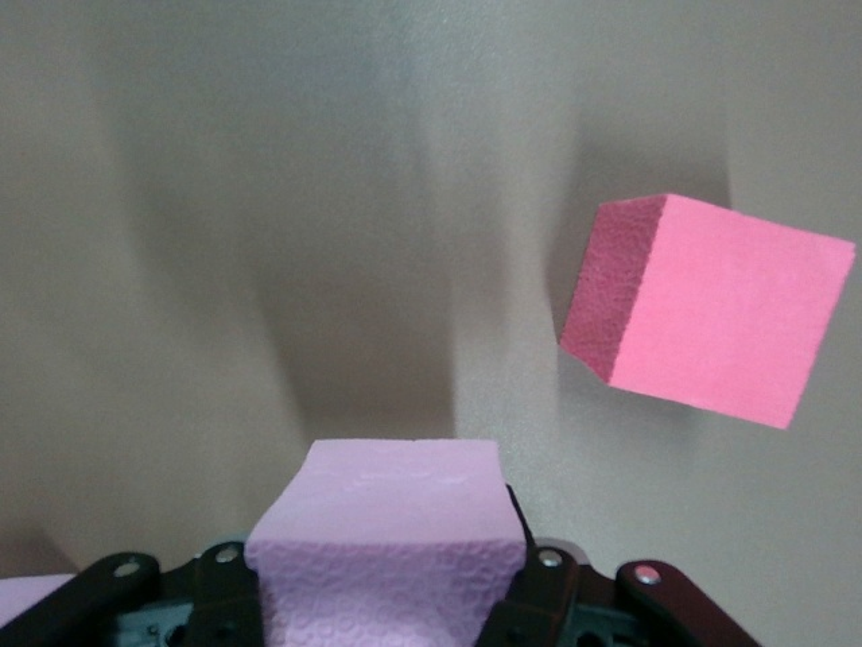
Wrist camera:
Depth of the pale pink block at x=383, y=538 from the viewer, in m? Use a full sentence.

The distance between the lens and the pale pink block at x=383, y=538 is 0.109 m.

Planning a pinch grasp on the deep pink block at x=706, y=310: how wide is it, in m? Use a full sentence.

The estimated width of the deep pink block at x=706, y=310 is 0.058 m.

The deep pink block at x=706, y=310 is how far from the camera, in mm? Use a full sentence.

From where the picture was taken, the deep pink block at x=706, y=310 is about 153 mm away.

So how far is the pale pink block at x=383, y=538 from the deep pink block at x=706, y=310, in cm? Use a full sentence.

The distance from the pale pink block at x=383, y=538 to the deep pink block at x=706, y=310 is 11.2 cm.

